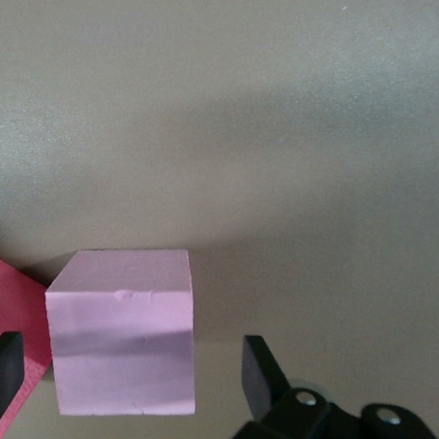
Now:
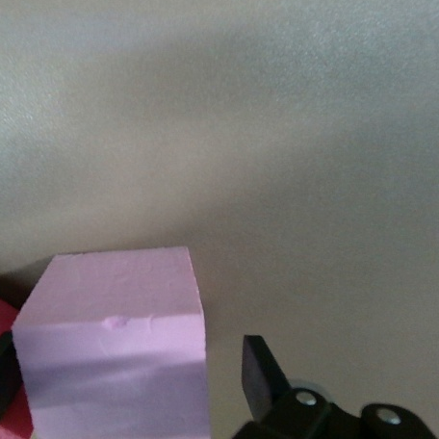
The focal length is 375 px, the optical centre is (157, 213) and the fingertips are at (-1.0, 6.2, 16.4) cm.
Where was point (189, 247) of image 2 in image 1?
[188, 250]
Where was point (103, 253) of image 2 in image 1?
[118, 251]
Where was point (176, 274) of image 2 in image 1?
[175, 267]
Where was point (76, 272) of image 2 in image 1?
[95, 262]
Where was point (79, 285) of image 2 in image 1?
[97, 270]
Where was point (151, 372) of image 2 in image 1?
[149, 337]
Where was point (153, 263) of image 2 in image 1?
[157, 259]
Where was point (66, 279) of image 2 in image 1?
[87, 266]
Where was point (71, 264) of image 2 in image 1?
[92, 256]
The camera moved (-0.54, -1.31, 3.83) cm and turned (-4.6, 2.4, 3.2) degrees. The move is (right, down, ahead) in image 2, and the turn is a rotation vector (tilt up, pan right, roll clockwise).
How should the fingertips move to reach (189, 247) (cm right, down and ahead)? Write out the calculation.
In image 1: (188, 250)
Lens distortion: small
With the camera's turn undone = (188, 250) rotated by (4.6, -2.4, -3.2) degrees = (173, 218)
Disparity in y = 218 - 247 = -29 px
Pixels from centre = 218 - 213 = 5 px
Depth = (focal length * move down - pixels from centre * move ahead) / disparity = (375 * (-1.31) - 5 * 3.83) / (-29) = (-491.25 - 19.15) / (-29) = -510.4 / (-29) = 17.6 cm
Right of the camera = (x - centre x) * depth / focal length = (189 - 157) * 17.6 / 375 = 1.5 cm
Down from the camera = (y - centre y) * depth / focal length = (247 - 213) * 17.6 / 375 = 1.6 cm
Offset = (right, down, depth) - fingertips = (1.5, 1.6, 17.6) - (-1.0, 6.2, 16.4) = (2.5, -4.6, 1.2) cm
If I closed now, would that point be between the fingertips? no
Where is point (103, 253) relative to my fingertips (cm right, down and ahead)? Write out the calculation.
In image 1: (118, 251)
Lens distortion: small
With the camera's turn undone = (118, 251) rotated by (4.6, -2.4, -3.2) degrees = (104, 223)
Disparity in y = 223 - 253 = -30 px
Pixels from centre = 223 - 213 = 10 px
Depth = (focal length * move down - pixels from centre * move ahead) / disparity = (375 * (-1.31) - 10 * 3.83) / (-30) = (-491.25 - 38.3) / (-30) = -529.55 / (-30) = 17.7 cm
Right of the camera = (x - centre x) * depth / focal length = (103 - 157) * 17.7 / 375 = -2.5 cm
Down from the camera = (y - centre y) * depth / focal length = (253 - 213) * 17.7 / 375 = 1.9 cm
Offset = (right, down, depth) - fingertips = (-2.5, 1.9, 17.7) - (-1.0, 6.2, 16.4) = (-1.5, -4.3, 1.3) cm
If I closed now, would that point be between the fingertips? no
